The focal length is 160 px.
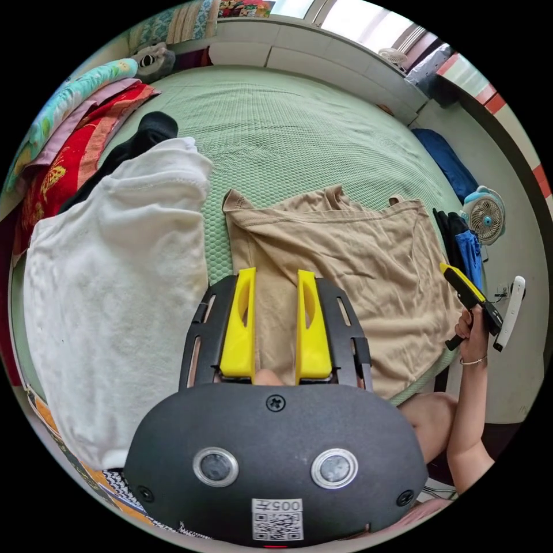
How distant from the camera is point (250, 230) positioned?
0.676ft

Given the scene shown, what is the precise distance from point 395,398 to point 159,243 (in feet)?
1.64

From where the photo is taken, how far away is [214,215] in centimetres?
22.1

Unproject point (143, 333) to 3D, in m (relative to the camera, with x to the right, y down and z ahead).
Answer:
(-0.125, 0.049, 0.111)

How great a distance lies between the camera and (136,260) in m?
0.10

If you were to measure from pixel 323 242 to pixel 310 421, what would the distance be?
0.23 metres

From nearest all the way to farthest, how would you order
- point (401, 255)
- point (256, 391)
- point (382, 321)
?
point (256, 391) < point (382, 321) < point (401, 255)

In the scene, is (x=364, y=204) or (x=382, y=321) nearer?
(x=382, y=321)

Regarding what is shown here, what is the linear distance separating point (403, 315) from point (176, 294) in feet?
1.24

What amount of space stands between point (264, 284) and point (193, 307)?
4.49 inches

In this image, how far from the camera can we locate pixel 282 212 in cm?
23.3

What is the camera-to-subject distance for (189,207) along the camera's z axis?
0.10 meters

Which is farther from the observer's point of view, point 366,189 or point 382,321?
point 366,189

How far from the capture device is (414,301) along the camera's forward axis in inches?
11.38

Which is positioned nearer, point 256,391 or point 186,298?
point 256,391

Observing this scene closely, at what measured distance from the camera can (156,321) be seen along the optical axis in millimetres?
114

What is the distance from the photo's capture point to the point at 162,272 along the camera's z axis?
0.336 feet

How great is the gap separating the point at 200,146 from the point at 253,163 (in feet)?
0.42

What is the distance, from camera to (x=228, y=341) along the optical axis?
7.3 centimetres

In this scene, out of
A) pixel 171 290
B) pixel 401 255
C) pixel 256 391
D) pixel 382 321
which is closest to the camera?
pixel 256 391

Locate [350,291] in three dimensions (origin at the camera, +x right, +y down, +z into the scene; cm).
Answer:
(11.0, 1.7, 24.0)

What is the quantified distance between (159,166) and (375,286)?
1.083 ft

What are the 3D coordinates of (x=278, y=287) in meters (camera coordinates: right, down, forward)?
(-0.003, 0.010, 0.218)
